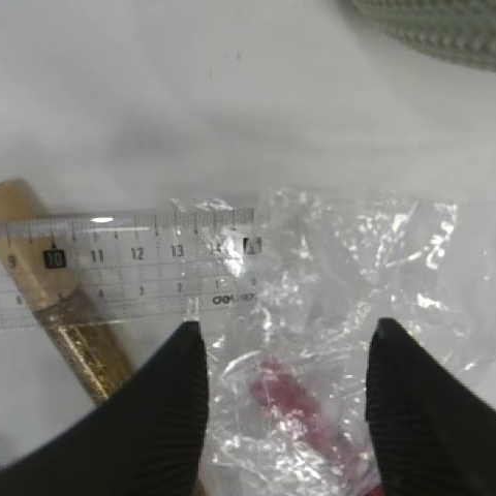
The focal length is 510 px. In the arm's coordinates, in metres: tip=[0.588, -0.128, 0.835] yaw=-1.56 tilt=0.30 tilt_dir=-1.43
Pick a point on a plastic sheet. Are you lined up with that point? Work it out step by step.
Plastic sheet: at (459, 271)
Going straight down, the gripper lands at: (260, 291)
Error right in the image ≈ 0.083 m
Error up in the image ≈ -0.018 m (measured parallel to the ground, though from here the point appears above the landing spot)
Image right, in the arm's axes = (cos(yaw), sin(yaw)) = (cos(-1.56), sin(-1.56)) = (0.011, -1.000)
Image up, in the arm's axes = (-sin(yaw), cos(yaw)) = (1.000, 0.011)
Move = error right · image right + error up · image up = 0.083 · (0.011, -1.000) + (-0.018) · (1.000, 0.011) = (-0.017, -0.083) m
Goal = tip + move = (0.588, -0.128) + (-0.017, -0.083) = (0.571, -0.211) m
Length of the move = √((-0.017)² + (-0.083)²) = 0.085 m
Lined up (within 0.02 m)? 0.085 ≥ 0.02, so no
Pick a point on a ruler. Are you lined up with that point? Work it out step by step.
Ruler: at (142, 264)
Going straight down, the gripper lands at: (260, 291)
Error right in the image ≈ -0.030 m
Error up in the image ≈ 0.009 m
Image right, in the arm's axes = (cos(yaw), sin(yaw)) = (cos(-1.56), sin(-1.56)) = (0.011, -1.000)
Image up, in the arm's axes = (-sin(yaw), cos(yaw)) = (1.000, 0.011)
Move = error right · image right + error up · image up = -0.030 · (0.011, -1.000) + 0.009 · (1.000, 0.011) = (0.009, 0.030) m
Goal = tip + move = (0.588, -0.128) + (0.009, 0.030) = (0.597, -0.098) m
Length of the move = √(0.009² + 0.030²) = 0.031 m
Lined up (within 0.02 m)? 0.031 ≥ 0.02, so no
